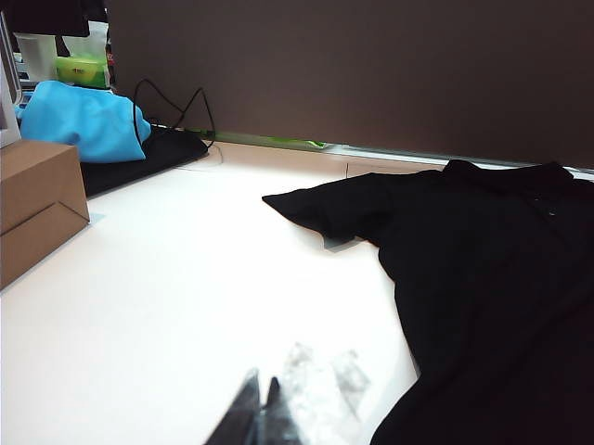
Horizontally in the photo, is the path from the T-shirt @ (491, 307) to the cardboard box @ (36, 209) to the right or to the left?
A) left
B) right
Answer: A) left
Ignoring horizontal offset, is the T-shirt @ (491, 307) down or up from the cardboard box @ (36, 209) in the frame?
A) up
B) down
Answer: B) down
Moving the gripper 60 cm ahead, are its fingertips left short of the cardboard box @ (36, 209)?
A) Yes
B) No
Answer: B) No
